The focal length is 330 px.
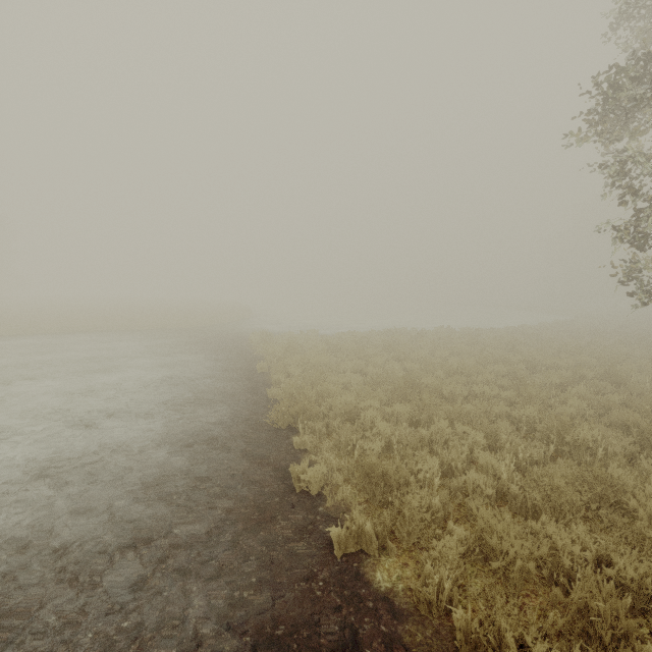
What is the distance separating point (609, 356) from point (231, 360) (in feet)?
51.4

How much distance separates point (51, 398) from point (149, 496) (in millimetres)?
6135

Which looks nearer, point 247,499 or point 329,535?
point 329,535

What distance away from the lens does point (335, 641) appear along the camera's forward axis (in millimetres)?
2756

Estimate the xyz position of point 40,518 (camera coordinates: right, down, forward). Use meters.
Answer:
(-3.67, 2.47, 4.19)

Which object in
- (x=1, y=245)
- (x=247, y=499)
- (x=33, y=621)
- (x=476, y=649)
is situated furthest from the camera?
(x=1, y=245)

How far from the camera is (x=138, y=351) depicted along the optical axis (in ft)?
47.2

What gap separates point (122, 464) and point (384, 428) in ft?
14.7

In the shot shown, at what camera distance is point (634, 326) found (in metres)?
25.2

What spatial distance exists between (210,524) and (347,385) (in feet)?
18.5

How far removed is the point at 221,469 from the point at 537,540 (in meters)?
4.38

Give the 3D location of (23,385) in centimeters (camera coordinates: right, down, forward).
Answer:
(-891, 176, 962)

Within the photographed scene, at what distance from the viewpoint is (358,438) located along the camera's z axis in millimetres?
5848

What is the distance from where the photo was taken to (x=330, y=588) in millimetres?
3234

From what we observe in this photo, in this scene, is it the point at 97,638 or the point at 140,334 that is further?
the point at 140,334

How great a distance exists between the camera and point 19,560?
11.6 ft

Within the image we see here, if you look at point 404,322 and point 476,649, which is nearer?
point 476,649

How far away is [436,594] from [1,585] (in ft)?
14.0

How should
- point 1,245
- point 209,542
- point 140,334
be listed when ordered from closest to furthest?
1. point 209,542
2. point 140,334
3. point 1,245

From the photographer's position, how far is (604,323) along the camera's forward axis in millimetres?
25844

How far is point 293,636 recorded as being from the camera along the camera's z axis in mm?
2791

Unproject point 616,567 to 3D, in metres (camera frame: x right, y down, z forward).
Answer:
(2.65, 2.21, 2.97)
